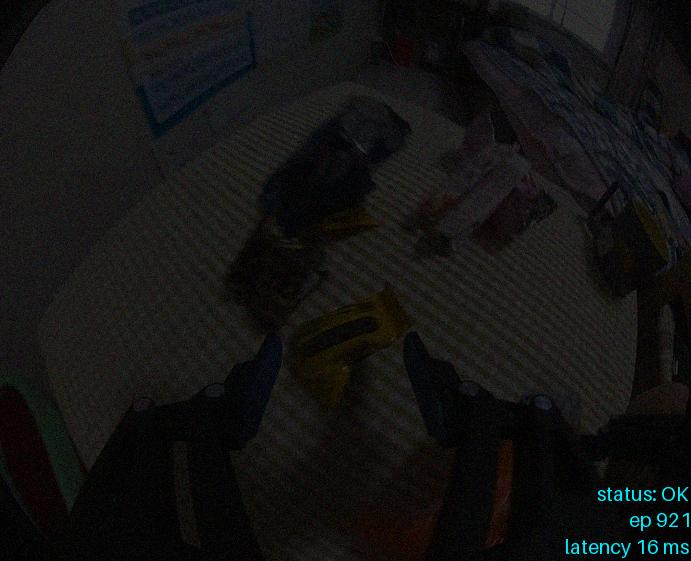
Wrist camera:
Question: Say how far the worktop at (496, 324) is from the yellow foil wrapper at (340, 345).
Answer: About 12.2 cm

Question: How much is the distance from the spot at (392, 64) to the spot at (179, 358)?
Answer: About 242.3 cm

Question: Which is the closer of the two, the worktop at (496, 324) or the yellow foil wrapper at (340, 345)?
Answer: The yellow foil wrapper

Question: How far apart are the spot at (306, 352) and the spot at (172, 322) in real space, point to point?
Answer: About 10.6 cm

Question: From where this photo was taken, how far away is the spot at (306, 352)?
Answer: About 12.9 cm

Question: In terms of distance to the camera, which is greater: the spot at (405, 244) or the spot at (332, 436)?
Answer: The spot at (405, 244)

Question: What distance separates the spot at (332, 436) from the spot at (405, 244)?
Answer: About 14.3 cm

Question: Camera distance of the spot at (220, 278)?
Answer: About 17.6 cm

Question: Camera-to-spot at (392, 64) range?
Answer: About 169.3 cm

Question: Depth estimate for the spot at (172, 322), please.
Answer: About 15.7 cm

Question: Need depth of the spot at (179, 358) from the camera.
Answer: About 14.5 cm

